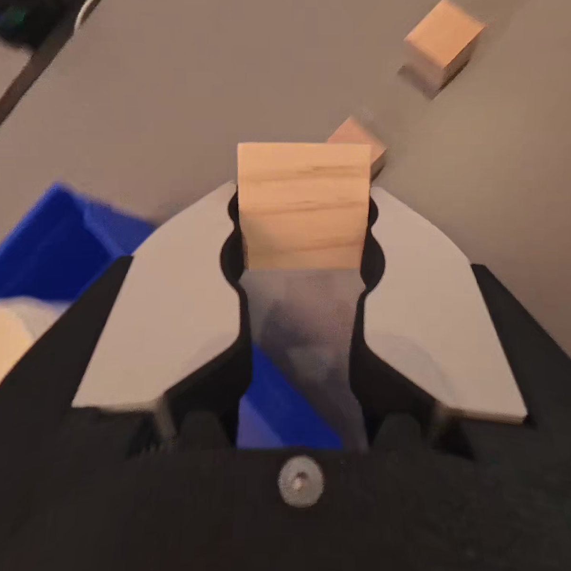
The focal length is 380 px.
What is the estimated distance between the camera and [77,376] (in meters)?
0.071

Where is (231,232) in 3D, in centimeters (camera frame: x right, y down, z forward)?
(-1.4, -1.5, 10.0)

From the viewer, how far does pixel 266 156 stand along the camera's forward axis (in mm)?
106

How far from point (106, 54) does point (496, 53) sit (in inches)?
14.75

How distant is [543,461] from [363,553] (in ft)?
0.101

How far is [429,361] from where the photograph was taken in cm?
7.2

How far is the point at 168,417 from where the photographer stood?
6.9 cm

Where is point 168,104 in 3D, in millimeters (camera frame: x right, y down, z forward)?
(-115, -181, 354)

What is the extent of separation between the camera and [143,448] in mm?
66

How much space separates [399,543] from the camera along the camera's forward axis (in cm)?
5.0

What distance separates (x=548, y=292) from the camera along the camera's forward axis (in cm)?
28.0

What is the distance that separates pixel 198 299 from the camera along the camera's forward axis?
8.3 cm

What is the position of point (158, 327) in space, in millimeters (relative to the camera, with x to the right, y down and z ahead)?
(-24, 7, 78)

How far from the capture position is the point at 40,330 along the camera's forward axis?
0.246 meters
